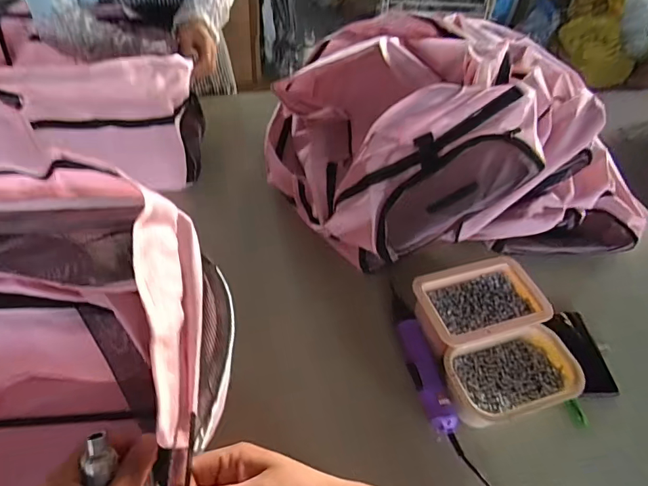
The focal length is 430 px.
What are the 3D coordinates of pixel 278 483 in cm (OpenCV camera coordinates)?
(-3.2, 16.7, 28.8)

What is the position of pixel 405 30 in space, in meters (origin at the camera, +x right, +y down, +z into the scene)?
(0.187, -0.486, 1.026)

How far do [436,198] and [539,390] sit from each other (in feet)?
1.136

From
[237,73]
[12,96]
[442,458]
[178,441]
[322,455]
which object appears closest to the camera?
[178,441]

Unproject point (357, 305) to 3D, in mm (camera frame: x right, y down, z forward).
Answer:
(61, 116, 783)

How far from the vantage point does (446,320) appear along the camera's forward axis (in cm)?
71.6

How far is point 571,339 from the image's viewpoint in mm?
807

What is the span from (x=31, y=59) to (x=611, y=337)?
161.5cm

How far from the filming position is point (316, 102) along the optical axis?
1.085 meters

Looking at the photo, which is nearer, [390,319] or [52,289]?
[52,289]

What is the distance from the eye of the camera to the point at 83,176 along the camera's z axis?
44.4 cm

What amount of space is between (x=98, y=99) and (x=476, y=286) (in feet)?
2.464

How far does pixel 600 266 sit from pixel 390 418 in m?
0.738

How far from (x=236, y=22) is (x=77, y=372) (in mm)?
2415

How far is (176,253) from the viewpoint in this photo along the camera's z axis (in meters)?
0.404

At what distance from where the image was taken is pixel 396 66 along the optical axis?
912 mm

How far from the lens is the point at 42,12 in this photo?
2.913 feet

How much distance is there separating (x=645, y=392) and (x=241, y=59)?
258.0 centimetres

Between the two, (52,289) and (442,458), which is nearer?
(52,289)

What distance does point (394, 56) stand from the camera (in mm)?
915

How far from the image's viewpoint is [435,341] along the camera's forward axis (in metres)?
0.683

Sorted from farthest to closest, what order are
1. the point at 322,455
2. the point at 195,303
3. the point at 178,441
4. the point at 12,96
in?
the point at 12,96, the point at 322,455, the point at 195,303, the point at 178,441

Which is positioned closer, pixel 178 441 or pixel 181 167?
pixel 178 441
